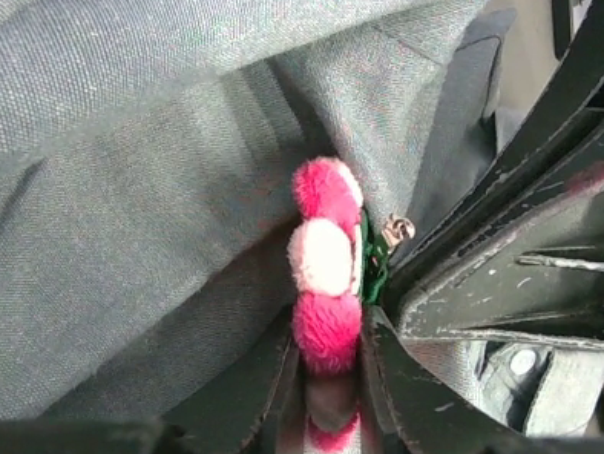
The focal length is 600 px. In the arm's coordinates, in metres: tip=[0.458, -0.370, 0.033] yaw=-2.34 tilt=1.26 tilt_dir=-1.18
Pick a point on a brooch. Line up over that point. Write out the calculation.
Brooch: at (327, 255)
Spot straight below the gripper: (330, 318)
Gap right in the picture ≈ -0.027 m
Gap up in the picture ≈ 0.010 m
Picture right, in the arm's axes = (cos(yaw), sin(yaw)) = (cos(-2.34), sin(-2.34)) = (-0.696, -0.718)
Picture up, in the arm's axes = (-sin(yaw), cos(yaw)) = (0.718, -0.696)
Move = gap right · picture right + gap up · picture up = -0.027 · (-0.696, -0.718) + 0.010 · (0.718, -0.696) = (0.026, 0.012) m
New position = tip + move = (0.458, -0.370) + (0.026, 0.012) = (0.484, -0.358) m
Distance to move = √(0.026² + 0.012²) = 0.029 m
Already lined up (within 0.02 m)? 0.029 ≥ 0.02, so no
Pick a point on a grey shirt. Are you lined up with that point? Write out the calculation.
Grey shirt: at (57, 101)
Spot straight below the gripper: (330, 318)
Gap right in the picture ≈ -0.083 m
Gap up in the picture ≈ 0.023 m
Picture right, in the arm's axes = (cos(yaw), sin(yaw)) = (cos(-2.34), sin(-2.34)) = (-0.696, -0.718)
Picture up, in the arm's axes = (-sin(yaw), cos(yaw)) = (0.718, -0.696)
Move = gap right · picture right + gap up · picture up = -0.083 · (-0.696, -0.718) + 0.023 · (0.718, -0.696) = (0.074, 0.044) m
New position = tip + move = (0.458, -0.370) + (0.074, 0.044) = (0.532, -0.326) m
Distance to move = √(0.074² + 0.044²) = 0.086 m
Lined up (within 0.02 m)? 0.086 ≥ 0.02, so no
